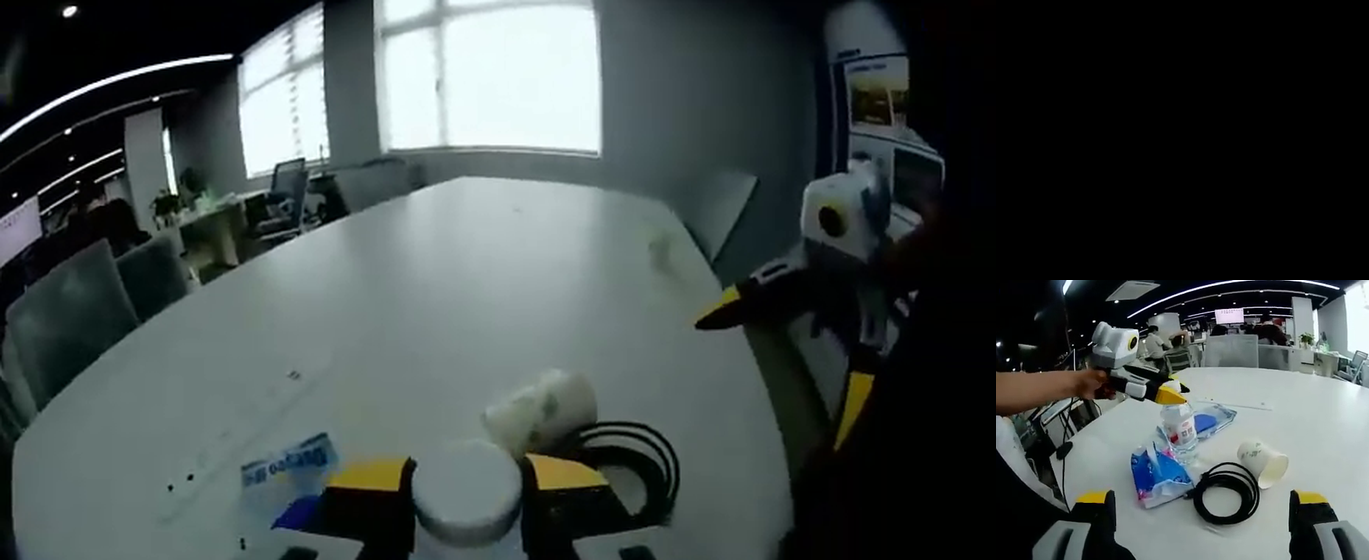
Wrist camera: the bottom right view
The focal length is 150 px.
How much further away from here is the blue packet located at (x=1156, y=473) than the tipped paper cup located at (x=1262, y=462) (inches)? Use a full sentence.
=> In this image, the blue packet located at (x=1156, y=473) is behind the tipped paper cup located at (x=1262, y=462) by roughly 2.2 inches.
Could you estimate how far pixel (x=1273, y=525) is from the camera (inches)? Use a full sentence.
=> Relative to the camera, pixel (x=1273, y=525) sits at a depth of 6.6 inches.
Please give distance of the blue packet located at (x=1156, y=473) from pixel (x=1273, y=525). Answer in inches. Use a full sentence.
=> A string stretched from the blue packet located at (x=1156, y=473) to pixel (x=1273, y=525) would measure 9.0 inches.
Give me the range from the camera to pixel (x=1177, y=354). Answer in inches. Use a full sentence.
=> The distance from the camera to pixel (x=1177, y=354) comes out to 111.4 inches.
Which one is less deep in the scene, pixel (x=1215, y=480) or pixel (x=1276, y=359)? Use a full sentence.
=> The nearer to the camera, of pixel (x=1215, y=480) and pixel (x=1276, y=359), is pixel (x=1215, y=480).
